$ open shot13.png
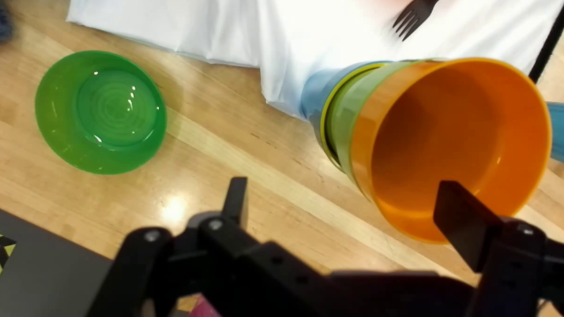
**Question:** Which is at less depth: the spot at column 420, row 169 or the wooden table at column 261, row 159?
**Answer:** The spot at column 420, row 169, I think.

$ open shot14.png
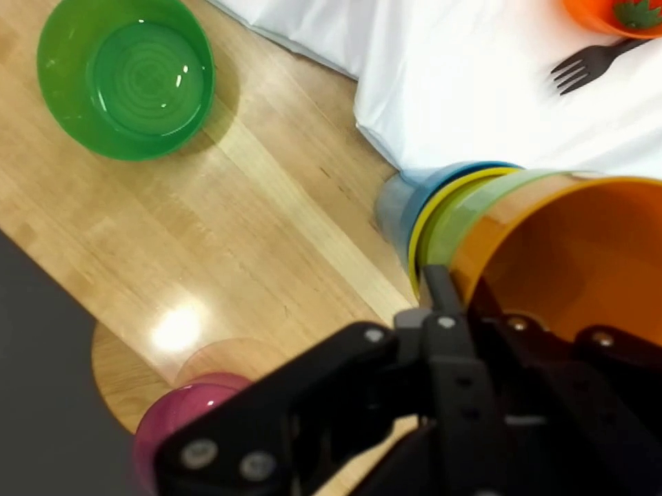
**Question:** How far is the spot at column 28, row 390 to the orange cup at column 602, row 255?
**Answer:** About 175.7 centimetres.

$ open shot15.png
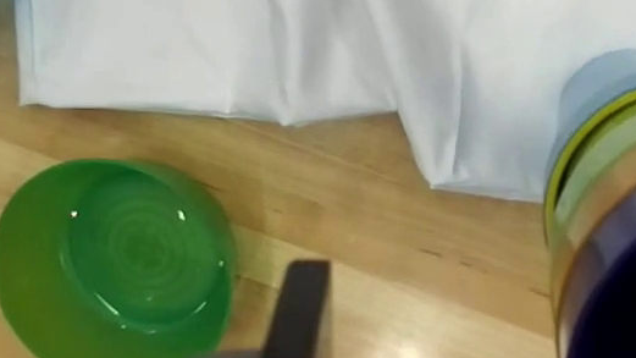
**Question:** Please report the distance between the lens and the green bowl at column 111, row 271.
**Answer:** Its depth is about 49.0 centimetres.

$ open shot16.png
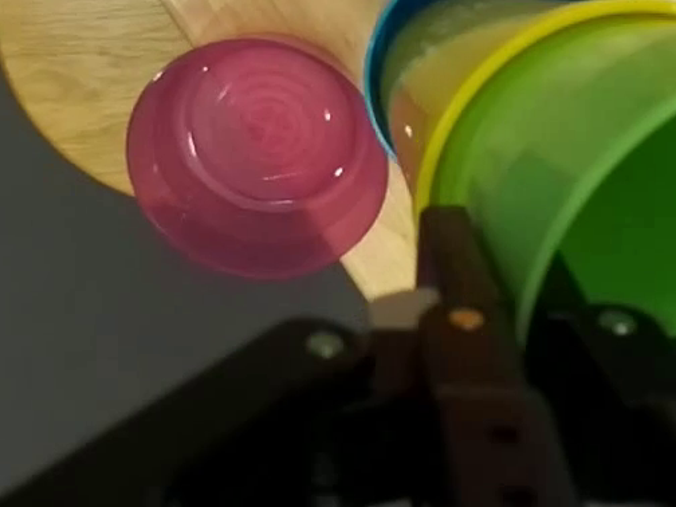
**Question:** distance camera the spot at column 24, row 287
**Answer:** Looks like 181.9 centimetres.

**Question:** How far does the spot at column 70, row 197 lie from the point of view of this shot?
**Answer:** About 170.7 centimetres.

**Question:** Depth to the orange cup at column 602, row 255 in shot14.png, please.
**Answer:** 20.4 centimetres or so.

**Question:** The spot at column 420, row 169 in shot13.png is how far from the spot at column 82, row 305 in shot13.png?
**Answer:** ~181.8 centimetres

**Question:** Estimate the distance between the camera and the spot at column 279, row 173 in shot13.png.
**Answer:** 41.2 centimetres or so.

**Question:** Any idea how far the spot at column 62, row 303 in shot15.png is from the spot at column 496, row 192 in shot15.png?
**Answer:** Somewhere around 23.4 centimetres.

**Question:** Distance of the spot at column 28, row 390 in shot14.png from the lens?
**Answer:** The camera is 157.6 centimetres from the spot at column 28, row 390 in shot14.png.

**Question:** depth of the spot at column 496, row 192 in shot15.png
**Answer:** Roughly 41.7 centimetres from the viewpoint.

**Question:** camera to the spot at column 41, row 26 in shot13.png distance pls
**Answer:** Depth: 34.4 centimetres.

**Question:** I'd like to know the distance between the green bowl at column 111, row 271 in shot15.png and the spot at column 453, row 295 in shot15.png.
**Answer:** Roughly 18.2 centimetres.

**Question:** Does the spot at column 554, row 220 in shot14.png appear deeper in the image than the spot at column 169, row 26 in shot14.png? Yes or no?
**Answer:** no

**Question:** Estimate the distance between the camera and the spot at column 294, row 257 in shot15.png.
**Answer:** Looks like 46.7 centimetres.

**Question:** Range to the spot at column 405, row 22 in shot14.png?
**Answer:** I'd estimate 37.9 centimetres.

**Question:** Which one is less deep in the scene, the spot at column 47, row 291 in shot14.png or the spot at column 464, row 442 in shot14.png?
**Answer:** The spot at column 464, row 442 in shot14.png is nearer the lens.

